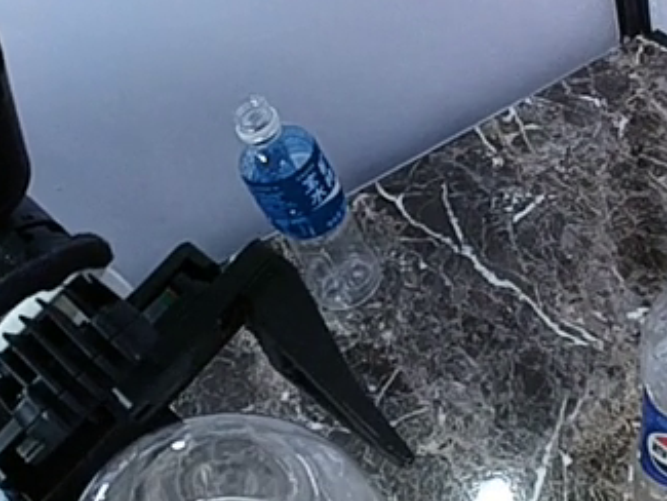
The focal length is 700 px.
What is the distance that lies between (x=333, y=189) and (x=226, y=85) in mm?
174

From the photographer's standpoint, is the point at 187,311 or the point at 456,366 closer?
the point at 187,311

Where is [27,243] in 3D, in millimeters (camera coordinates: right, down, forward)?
(-107, -2, 231)

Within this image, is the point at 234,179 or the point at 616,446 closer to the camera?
the point at 616,446

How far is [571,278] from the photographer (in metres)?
0.548

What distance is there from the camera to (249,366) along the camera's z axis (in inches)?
23.62

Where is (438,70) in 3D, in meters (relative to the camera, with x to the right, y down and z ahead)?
(0.111, -0.183, 0.706)

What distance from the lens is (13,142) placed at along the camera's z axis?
0.214 m

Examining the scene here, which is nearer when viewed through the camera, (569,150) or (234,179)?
(569,150)

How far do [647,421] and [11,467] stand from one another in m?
0.294

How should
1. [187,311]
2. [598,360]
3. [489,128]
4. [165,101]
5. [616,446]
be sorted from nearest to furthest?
[187,311], [616,446], [598,360], [165,101], [489,128]

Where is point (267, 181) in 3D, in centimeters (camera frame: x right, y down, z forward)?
(-4.8, -5.0, 50.8)

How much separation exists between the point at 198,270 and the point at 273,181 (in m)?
0.286

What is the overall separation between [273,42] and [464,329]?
307 millimetres

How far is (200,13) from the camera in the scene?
58.2 centimetres

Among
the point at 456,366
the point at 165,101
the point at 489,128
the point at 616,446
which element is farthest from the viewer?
the point at 489,128

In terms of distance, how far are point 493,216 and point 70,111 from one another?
1.285ft

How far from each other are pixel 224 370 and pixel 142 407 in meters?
0.404

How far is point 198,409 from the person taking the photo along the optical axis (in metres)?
0.584

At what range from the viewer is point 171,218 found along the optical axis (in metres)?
0.700

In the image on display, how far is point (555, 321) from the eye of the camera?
529 mm

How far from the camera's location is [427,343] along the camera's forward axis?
0.556 meters

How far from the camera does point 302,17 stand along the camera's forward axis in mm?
621
